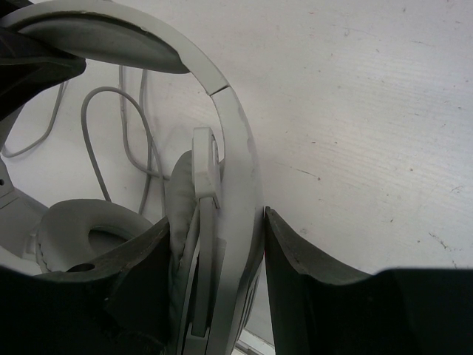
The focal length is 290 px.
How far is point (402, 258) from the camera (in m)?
0.230
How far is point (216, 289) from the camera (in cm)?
11.2
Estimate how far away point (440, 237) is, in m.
0.222
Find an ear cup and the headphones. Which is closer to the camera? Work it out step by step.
Ear cup: at (68, 222), depth ≈ 16.8 cm
Headphones: at (214, 201), depth ≈ 11.1 cm
Compare the depths: 11.1 < 16.8
Closer to the camera: headphones
